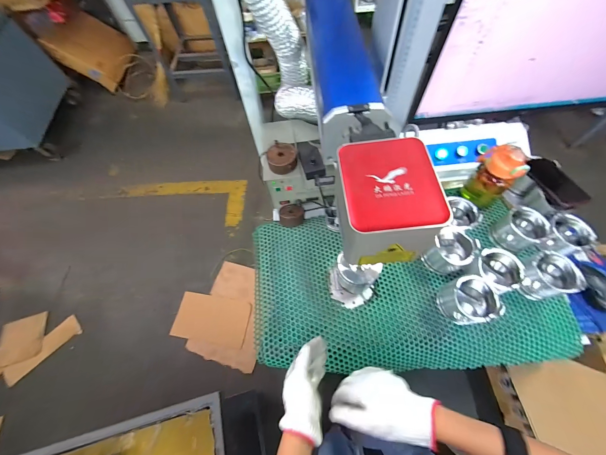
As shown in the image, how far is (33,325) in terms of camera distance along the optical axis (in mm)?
1410

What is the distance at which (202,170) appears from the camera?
2.107 m

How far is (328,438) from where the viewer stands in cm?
87.0

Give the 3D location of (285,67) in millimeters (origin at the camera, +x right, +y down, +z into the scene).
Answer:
(-47, -444, 714)

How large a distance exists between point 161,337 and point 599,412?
80.65 inches

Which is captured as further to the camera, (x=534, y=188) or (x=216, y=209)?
(x=216, y=209)

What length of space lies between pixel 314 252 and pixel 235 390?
98.2 cm

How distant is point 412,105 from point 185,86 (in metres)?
2.167

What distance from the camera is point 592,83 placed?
19.97 inches

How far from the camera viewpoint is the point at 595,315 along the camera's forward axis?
591 mm

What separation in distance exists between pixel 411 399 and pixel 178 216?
68.63 inches

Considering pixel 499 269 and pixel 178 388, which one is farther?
pixel 178 388

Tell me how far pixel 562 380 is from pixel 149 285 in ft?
6.891

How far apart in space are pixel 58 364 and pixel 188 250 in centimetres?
88.3

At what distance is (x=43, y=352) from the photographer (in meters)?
1.395

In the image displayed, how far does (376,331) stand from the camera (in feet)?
1.895

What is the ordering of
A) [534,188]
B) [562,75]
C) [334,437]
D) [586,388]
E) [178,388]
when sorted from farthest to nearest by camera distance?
[178,388], [586,388], [334,437], [534,188], [562,75]

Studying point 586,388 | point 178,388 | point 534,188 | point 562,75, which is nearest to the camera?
point 562,75

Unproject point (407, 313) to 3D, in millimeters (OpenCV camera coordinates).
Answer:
(241, 197, 591)

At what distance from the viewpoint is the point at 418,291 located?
0.613m

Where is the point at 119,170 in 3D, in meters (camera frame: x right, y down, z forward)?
(-1.377, -0.425, 1.928)

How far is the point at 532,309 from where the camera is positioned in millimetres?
587

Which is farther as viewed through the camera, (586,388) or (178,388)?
(178,388)
